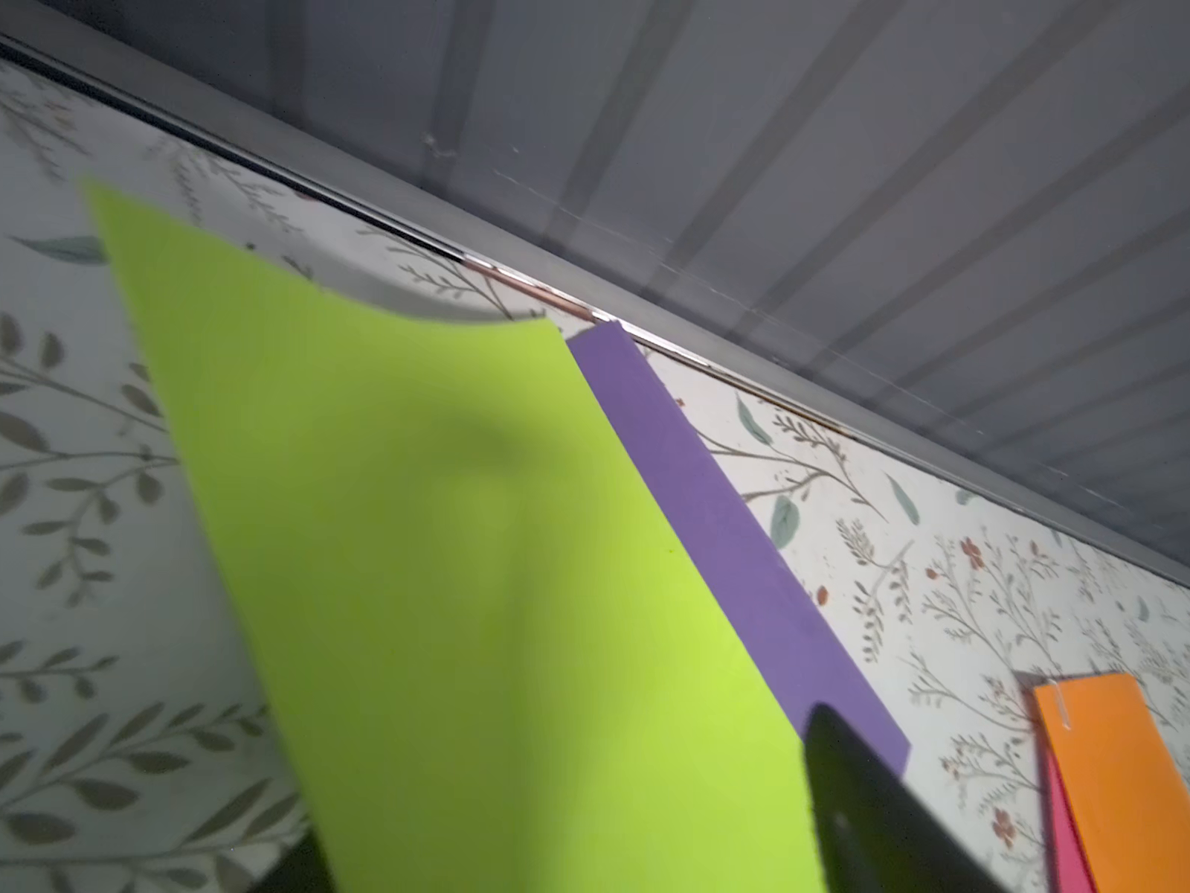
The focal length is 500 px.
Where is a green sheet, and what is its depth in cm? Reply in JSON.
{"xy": [448, 541], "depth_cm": 14.9}
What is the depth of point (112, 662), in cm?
10.7
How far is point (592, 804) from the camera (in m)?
0.139
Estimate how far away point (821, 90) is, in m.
0.182
